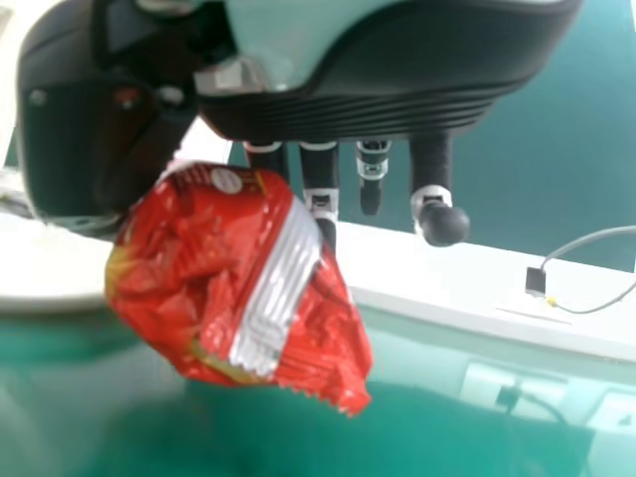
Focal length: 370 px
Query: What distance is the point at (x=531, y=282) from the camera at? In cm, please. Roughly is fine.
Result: Its depth is about 38 centimetres.
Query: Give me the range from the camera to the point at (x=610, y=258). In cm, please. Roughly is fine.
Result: Estimated at 39 centimetres.
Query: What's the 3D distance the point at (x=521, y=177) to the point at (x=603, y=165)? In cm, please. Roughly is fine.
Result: It's about 11 centimetres.
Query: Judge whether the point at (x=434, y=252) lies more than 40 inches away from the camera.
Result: No.
